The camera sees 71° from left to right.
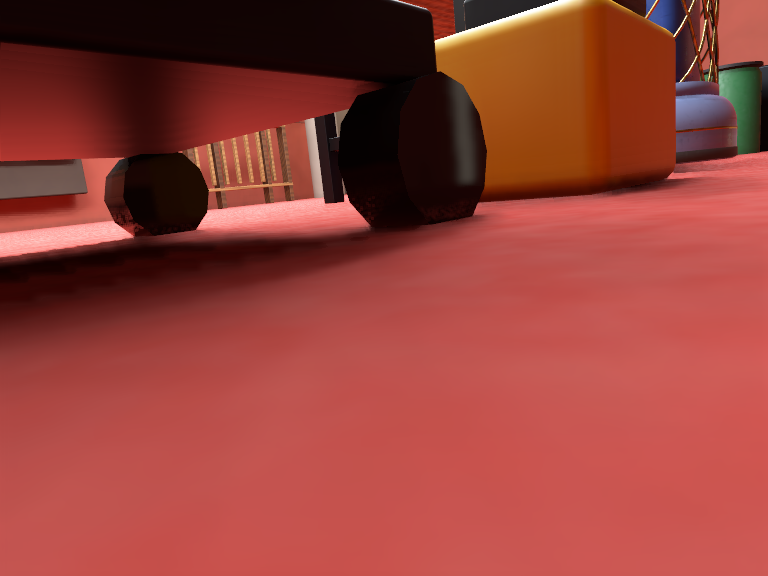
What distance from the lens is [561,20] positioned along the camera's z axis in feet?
2.356

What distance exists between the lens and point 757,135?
4.291 m

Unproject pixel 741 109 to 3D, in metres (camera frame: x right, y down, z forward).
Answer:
(2.826, -1.411, 4.223)

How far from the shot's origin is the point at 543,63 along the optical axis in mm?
746

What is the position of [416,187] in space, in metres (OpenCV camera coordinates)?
(0.031, -0.097, 0.517)

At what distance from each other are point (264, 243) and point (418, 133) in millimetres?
184

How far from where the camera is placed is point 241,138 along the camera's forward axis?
5783 millimetres

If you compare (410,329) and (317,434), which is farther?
(410,329)

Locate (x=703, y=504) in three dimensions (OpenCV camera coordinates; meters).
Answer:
(0.039, 0.026, 0.065)

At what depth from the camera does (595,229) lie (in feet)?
1.159

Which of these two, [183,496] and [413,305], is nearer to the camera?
[183,496]

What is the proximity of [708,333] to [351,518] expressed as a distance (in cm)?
10.1

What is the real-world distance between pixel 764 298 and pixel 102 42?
0.358 meters

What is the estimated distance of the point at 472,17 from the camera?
36.57 inches

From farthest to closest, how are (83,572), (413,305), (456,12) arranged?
(456,12) → (413,305) → (83,572)

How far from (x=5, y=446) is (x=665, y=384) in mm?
128

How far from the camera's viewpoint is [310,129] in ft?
18.312

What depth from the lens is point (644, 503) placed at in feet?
0.218

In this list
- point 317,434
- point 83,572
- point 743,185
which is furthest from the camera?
point 743,185

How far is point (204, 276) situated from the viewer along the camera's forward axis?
1.069 ft

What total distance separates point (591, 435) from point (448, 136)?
1.649 feet

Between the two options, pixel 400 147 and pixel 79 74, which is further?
pixel 400 147

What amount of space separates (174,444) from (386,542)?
2.00 inches
